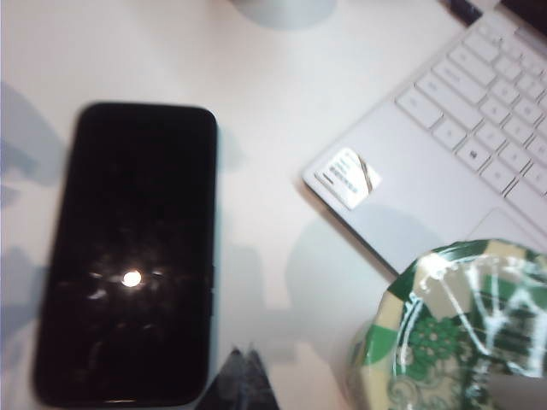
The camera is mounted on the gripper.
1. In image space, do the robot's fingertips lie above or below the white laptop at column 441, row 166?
below
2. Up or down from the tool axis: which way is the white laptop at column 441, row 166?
down
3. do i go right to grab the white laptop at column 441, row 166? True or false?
true
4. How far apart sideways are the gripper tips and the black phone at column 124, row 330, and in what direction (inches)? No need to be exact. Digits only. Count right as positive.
-3
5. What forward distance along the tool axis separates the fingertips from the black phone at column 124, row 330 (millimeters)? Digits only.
64
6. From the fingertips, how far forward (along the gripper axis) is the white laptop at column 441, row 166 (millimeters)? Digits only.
153
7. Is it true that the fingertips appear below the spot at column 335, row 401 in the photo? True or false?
false
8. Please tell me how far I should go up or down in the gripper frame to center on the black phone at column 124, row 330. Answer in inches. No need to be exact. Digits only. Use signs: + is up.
-3
